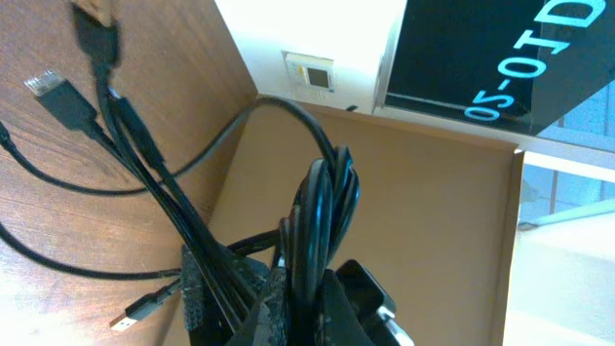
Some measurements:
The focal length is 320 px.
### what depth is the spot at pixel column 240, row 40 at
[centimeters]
78.8 centimeters

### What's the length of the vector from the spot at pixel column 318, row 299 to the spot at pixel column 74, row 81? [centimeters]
49.0 centimeters

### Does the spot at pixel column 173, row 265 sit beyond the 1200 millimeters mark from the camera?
no

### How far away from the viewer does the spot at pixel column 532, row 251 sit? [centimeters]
141.0 centimeters

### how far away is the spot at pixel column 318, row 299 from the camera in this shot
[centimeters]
8.7 centimeters

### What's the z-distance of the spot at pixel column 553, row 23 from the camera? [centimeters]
55.0 centimeters

